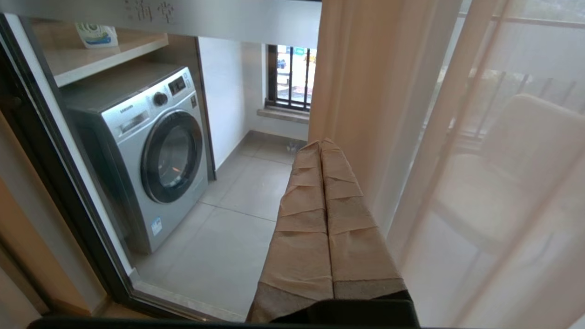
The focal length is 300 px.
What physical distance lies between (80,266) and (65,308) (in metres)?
0.320

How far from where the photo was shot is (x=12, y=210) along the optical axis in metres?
0.934

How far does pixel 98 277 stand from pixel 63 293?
5.65 inches

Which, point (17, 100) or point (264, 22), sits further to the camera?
point (17, 100)

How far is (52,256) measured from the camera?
3.452 ft

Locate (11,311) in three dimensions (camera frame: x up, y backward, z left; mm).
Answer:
(-556, -1130, 1067)

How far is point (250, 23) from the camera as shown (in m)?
0.496

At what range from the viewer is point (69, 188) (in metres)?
0.951

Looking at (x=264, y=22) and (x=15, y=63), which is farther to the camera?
(x=15, y=63)

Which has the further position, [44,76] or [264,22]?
[44,76]

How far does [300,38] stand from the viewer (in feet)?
1.595

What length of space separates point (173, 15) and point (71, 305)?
4.484 ft

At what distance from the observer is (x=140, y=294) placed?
52.73 inches

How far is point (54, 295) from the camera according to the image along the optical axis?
1.261 m

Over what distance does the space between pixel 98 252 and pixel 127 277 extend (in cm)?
25.3

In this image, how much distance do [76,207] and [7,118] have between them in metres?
0.331

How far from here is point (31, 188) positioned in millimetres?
939

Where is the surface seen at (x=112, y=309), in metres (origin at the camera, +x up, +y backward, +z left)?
(-0.647, -1.319, 0.804)

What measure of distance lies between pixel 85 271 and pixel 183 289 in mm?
438

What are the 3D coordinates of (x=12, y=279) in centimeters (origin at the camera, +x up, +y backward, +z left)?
(-43.9, -113.6, 107.1)

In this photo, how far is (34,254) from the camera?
107.5 cm
